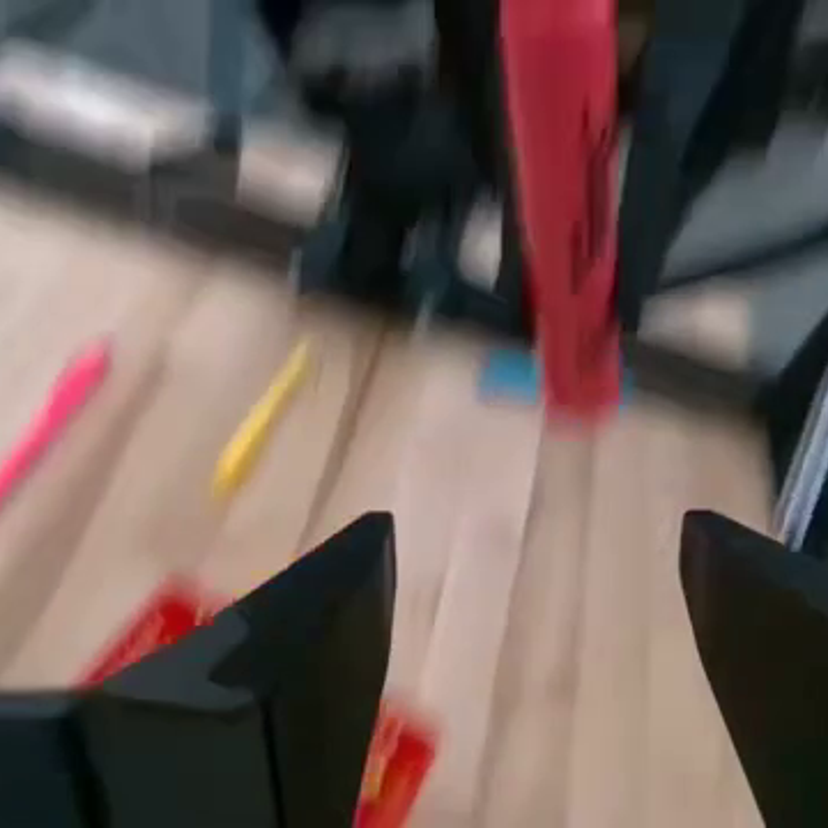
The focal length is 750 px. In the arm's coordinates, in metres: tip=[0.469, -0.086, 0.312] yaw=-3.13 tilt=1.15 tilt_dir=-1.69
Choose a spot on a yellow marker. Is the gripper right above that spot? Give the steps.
Yellow marker: pixel (238, 456)
Going straight down, the gripper lands: below the picture
Gap right in the picture: about -0.080 m
Gap up in the picture: about 0.253 m
Picture right, in the arm's axes = (cos(yaw), sin(yaw)) = (cos(-3.13), sin(-3.13)) = (-1.000, -0.012)
Picture up, in the arm's axes = (-sin(yaw), cos(yaw)) = (0.012, -1.000)
Move = gap right * picture right + gap up * picture up = -0.080 * (-1.000, -0.012) + 0.253 * (0.012, -1.000) = (0.083, -0.252) m
Target = tip + move = (0.469, -0.086) + (0.083, -0.252) = (0.552, -0.338) m
Distance to move = sqrt(0.083^2 + (-0.252)^2) = 0.265 m
Lined up (within 0.02 m)? 0.265 >= 0.02, so no
